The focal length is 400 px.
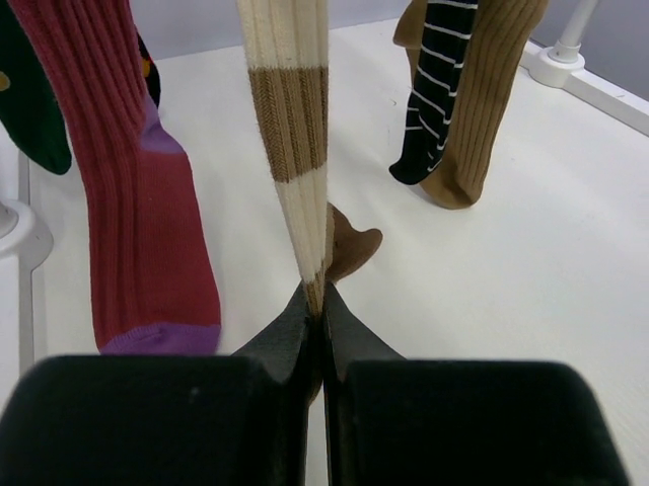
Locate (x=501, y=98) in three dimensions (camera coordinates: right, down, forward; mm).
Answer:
(119, -99, 268)

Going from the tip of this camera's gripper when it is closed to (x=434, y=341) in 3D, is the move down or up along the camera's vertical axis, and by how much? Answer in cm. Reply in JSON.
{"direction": "down", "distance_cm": 4.6}

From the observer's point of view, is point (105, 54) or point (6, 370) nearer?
point (105, 54)

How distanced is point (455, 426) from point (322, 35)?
0.083m

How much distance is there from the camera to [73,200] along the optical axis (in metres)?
0.325

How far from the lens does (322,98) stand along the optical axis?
0.094 m

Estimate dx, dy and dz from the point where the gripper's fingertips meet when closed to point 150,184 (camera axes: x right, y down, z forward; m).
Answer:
(-0.094, -0.052, 0.072)

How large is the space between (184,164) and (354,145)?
0.638ft

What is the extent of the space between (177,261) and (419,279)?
6.64 inches

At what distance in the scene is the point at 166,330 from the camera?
0.240 meters

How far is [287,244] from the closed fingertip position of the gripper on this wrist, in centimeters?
16.3

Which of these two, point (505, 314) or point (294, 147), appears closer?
point (294, 147)

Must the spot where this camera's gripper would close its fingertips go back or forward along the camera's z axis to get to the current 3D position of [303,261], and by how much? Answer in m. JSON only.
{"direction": "back", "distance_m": 0.044}

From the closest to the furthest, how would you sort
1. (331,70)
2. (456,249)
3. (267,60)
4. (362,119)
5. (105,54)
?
1. (267,60)
2. (105,54)
3. (456,249)
4. (362,119)
5. (331,70)

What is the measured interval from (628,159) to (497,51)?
10.28 inches

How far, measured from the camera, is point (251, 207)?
332mm

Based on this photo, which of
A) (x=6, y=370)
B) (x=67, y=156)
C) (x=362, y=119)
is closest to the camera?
(x=6, y=370)

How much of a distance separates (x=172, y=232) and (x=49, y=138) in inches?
4.29

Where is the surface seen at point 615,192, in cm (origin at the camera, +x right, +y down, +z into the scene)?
(27.4, -5.0, 37.3)

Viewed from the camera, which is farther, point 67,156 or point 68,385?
point 67,156

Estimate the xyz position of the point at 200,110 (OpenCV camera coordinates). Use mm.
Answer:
(-131, -141, 416)

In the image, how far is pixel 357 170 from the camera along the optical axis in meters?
0.369

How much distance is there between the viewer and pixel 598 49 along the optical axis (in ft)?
1.953

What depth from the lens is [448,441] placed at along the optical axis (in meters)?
0.031

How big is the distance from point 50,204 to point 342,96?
0.305 meters

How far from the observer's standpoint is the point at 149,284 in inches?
9.27

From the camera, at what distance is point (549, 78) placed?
487 millimetres
